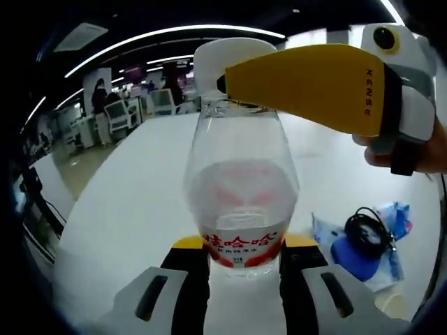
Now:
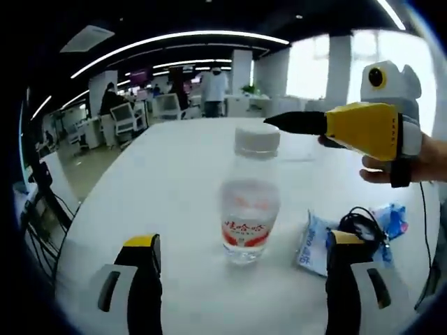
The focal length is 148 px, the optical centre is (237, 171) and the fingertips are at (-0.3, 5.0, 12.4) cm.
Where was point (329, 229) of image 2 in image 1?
[334, 234]
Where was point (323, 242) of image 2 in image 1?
[328, 248]
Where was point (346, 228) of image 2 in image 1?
[351, 231]
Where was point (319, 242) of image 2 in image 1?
[325, 248]
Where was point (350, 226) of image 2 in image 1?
[356, 228]
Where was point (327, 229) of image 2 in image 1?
[333, 233]
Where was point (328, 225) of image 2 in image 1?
[333, 229]
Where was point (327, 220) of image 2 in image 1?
[332, 224]
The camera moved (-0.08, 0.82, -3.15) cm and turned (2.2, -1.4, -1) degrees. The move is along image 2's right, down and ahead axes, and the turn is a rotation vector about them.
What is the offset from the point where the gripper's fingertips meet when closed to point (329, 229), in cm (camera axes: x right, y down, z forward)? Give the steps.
Same point in image 1: (334, 234)
Lens distortion: too large to triangulate
Depth by eye ~ 21.2 cm
Right of the camera ~ 16.4 cm
Down from the camera ~ 10.4 cm
Offset = (right, down, depth) - fingertips = (16.4, 10.4, 21.2) - (-0.3, 5.0, 12.4) = (16.7, 5.4, 8.8) cm
Is that point where the fingertips would close? no
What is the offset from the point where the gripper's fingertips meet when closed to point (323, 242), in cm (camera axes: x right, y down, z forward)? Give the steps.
Same point in image 1: (328, 248)
Lens distortion: too large to triangulate
Depth by eye ~ 19.2 cm
Right of the camera ~ 14.0 cm
Down from the camera ~ 11.5 cm
Offset = (right, down, depth) - fingertips = (14.0, 11.5, 19.2) - (-0.3, 5.0, 12.4) = (14.3, 6.5, 6.8) cm
Is that point where the fingertips would close? no
